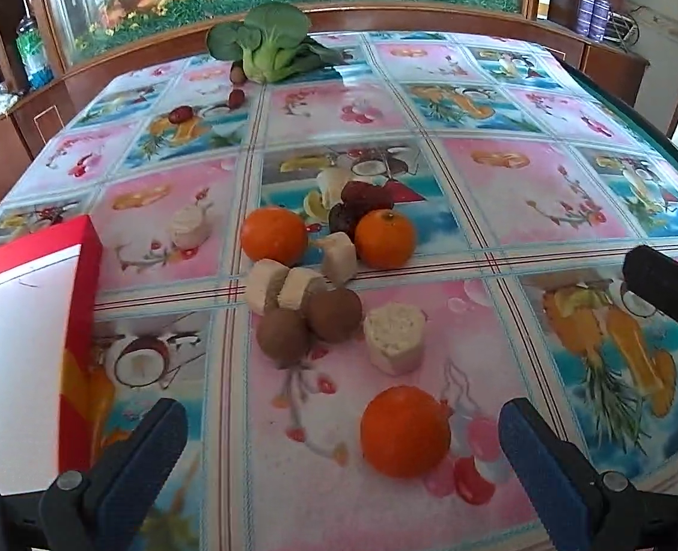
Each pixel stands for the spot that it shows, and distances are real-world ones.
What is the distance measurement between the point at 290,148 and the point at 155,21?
1.175 m

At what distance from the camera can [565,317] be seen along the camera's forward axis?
0.168 meters

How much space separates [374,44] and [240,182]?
1.207 ft

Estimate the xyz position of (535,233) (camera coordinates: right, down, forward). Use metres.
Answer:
(0.124, -0.028, 0.211)

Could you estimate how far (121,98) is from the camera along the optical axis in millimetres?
429

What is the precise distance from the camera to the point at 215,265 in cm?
20.3

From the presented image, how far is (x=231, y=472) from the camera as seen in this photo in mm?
127

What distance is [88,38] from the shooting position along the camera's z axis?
35.59 inches

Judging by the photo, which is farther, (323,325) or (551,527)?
(323,325)

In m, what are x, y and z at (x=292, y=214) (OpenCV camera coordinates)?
(-0.024, -0.031, 0.185)

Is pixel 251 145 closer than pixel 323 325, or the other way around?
pixel 323 325

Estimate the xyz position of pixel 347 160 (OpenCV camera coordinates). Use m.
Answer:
(0.006, -0.086, 0.266)

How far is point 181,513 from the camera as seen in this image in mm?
114

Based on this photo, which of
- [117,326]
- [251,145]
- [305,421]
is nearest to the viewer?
[305,421]

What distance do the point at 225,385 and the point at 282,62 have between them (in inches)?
14.79

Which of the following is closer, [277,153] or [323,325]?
[323,325]

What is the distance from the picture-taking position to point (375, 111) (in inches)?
12.71

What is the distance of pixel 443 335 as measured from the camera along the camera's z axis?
16.6 cm

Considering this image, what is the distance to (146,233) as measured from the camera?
227 mm

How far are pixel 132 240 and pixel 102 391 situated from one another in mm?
110

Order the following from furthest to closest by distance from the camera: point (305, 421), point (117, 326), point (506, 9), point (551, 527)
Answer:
point (506, 9), point (117, 326), point (305, 421), point (551, 527)

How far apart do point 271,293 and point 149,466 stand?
0.318 ft

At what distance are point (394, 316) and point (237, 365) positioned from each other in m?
0.074
